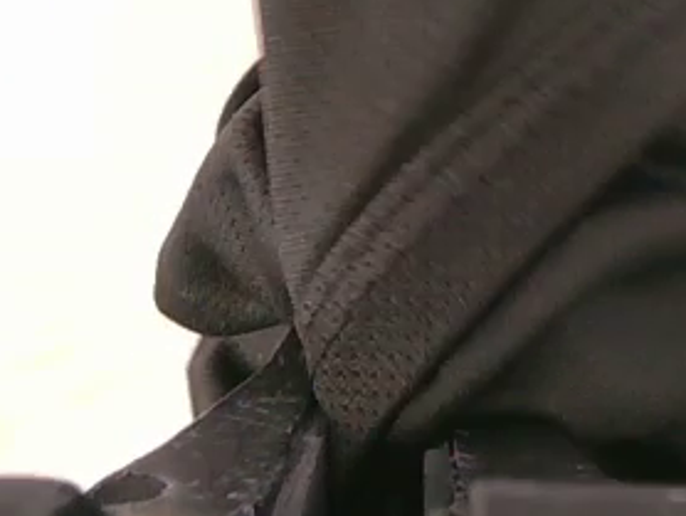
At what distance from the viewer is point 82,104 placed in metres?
0.618

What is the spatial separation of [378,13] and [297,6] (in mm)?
11

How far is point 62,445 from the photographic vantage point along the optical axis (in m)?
0.572

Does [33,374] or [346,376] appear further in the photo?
[33,374]

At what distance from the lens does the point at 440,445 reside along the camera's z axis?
0.295 feet

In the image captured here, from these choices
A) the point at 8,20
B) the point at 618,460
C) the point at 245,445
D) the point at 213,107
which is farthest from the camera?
the point at 8,20

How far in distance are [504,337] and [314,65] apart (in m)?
0.039

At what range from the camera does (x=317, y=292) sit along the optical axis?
10.1 centimetres

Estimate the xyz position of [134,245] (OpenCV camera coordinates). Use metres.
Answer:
(-0.119, -0.008, 0.574)

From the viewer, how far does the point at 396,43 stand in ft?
0.355

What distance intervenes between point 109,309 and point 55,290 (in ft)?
0.151

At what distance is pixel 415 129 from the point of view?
0.104m

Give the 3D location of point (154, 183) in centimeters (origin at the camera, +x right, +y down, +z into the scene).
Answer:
(-10.9, -4.4, 57.5)

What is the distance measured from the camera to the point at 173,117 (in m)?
0.577

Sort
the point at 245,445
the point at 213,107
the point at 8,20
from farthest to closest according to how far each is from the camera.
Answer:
the point at 8,20
the point at 213,107
the point at 245,445

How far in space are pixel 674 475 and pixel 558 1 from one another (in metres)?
0.057

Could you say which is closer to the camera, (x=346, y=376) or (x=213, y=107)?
(x=346, y=376)

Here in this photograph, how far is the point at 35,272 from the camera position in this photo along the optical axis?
0.609 metres

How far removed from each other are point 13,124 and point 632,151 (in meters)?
0.600

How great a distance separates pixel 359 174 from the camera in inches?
4.10

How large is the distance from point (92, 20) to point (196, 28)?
0.087m

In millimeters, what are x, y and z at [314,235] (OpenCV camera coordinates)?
(-3, -3, 105)
